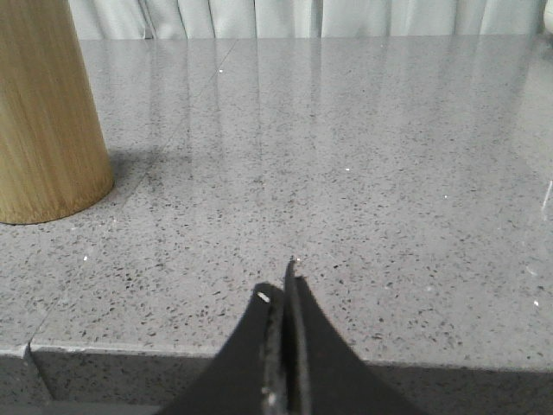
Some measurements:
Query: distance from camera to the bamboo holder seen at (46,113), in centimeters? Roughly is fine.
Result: ~24 centimeters.
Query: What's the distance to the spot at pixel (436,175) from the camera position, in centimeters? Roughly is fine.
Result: ~30 centimeters.
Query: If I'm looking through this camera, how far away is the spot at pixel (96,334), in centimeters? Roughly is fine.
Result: ~19 centimeters.
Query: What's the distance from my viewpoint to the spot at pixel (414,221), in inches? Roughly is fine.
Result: ~10 inches.
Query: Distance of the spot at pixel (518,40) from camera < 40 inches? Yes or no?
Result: Yes.
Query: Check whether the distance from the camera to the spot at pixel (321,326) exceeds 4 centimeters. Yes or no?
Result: Yes.
